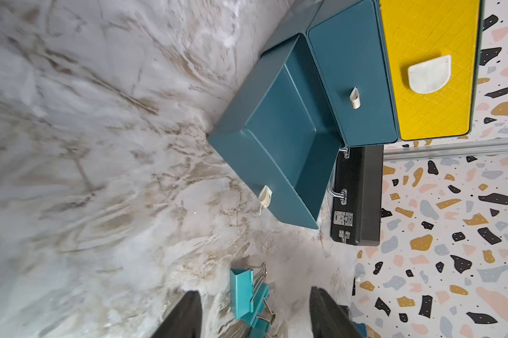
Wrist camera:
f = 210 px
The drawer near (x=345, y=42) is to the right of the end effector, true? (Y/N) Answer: Y
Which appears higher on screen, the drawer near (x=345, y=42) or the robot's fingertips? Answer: the drawer near (x=345, y=42)
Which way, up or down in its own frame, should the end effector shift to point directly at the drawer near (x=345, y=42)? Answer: up
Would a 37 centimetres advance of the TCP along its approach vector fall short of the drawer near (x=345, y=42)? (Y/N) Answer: N
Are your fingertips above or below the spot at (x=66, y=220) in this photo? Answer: below
